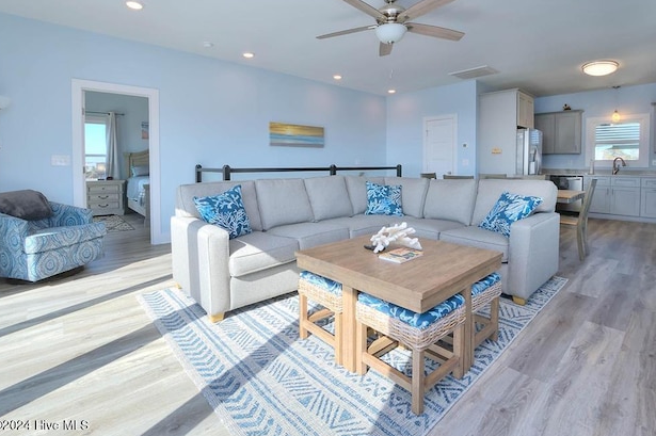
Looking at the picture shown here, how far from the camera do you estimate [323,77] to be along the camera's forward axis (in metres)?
6.05

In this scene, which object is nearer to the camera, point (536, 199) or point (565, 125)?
point (536, 199)

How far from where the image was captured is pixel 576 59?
195 inches

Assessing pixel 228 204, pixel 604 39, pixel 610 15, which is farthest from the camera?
pixel 604 39

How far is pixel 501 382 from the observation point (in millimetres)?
1746

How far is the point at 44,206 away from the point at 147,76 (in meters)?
1.96

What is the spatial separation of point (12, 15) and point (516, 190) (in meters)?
5.34

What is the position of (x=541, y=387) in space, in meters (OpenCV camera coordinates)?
(1.03, 0.82, 1.70)

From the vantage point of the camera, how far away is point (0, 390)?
1705mm

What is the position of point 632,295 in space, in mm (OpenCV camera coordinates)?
(2472, 633, 2865)

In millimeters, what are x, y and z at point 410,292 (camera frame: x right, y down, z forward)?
(358, 325, 1544)

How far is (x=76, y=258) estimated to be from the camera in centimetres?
340

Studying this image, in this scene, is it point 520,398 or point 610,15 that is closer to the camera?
point 520,398

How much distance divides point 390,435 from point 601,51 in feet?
18.2

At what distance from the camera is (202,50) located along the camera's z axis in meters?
4.70

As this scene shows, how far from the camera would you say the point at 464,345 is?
182 centimetres

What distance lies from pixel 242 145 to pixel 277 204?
237cm

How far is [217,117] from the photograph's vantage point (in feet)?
16.8

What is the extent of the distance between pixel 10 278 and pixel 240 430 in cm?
322

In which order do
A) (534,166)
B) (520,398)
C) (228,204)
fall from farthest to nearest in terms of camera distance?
(534,166), (228,204), (520,398)

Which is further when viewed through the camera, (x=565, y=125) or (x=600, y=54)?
(x=565, y=125)

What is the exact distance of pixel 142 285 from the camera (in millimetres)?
3203

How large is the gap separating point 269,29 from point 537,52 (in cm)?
350
